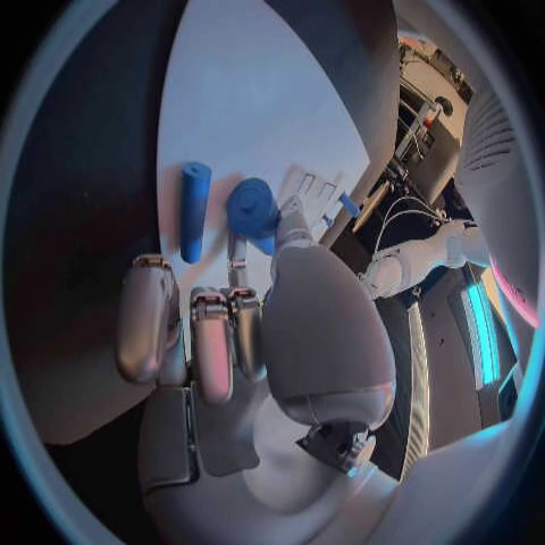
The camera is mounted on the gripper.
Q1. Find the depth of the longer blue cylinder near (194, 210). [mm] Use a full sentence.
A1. The distance from the camera to the longer blue cylinder near (194, 210) is 72 mm.

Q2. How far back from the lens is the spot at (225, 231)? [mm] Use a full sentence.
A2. From the viewpoint of this photo, the spot at (225, 231) is 124 mm away.

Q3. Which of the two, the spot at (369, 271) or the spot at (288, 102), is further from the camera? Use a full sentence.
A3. In this photo, of the spot at (369, 271) and the spot at (288, 102), the more distant one is the spot at (369, 271).

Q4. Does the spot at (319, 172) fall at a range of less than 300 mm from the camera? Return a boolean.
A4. True

